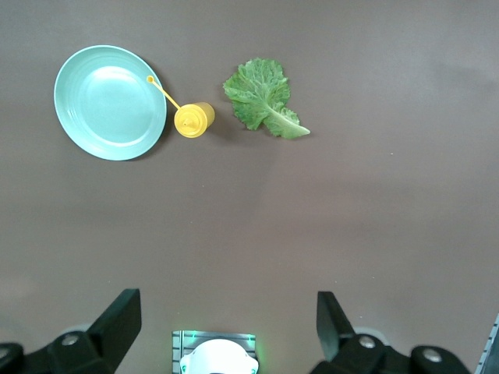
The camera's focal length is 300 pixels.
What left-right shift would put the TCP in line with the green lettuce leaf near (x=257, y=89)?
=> Right: 2.6 centimetres
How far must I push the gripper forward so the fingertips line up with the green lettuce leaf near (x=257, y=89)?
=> 39.9 centimetres
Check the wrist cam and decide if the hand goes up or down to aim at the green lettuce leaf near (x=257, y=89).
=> Up
